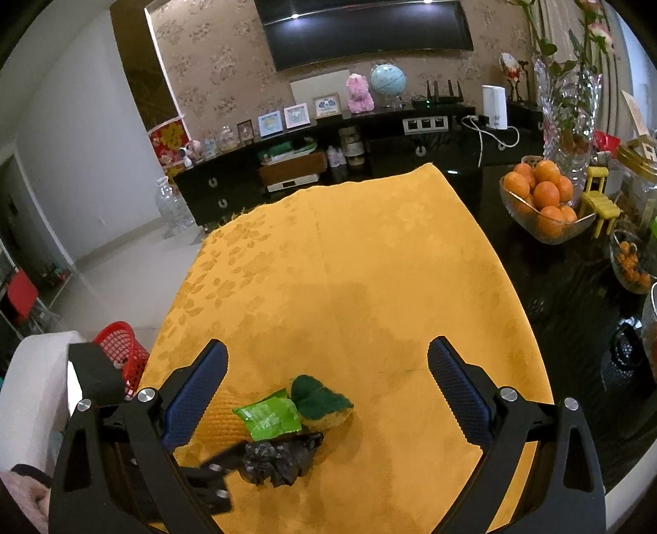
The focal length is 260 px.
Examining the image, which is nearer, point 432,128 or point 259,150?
point 432,128

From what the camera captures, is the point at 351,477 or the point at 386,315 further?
the point at 386,315

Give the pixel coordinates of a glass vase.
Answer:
(569, 92)

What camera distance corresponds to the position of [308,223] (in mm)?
466

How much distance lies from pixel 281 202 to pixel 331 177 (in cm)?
89.5

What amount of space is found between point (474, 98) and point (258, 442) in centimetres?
194.3

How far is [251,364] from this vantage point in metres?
0.27

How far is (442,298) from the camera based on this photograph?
0.885 feet

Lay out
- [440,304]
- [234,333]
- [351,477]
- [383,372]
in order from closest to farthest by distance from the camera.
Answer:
[351,477] < [383,372] < [440,304] < [234,333]

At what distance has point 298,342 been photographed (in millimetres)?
278

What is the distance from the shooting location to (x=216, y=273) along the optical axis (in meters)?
0.42

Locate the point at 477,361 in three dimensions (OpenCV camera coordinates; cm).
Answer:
(14.2, 8.9, 20.3)

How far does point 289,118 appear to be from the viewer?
1.12 metres

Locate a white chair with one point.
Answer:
[32,385]

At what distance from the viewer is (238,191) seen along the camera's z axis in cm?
129.2

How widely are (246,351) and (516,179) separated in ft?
1.43

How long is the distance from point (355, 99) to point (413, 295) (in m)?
1.11

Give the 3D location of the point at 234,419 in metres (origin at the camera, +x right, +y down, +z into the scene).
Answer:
(-0.088, 0.142, 0.199)

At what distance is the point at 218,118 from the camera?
4.536 feet
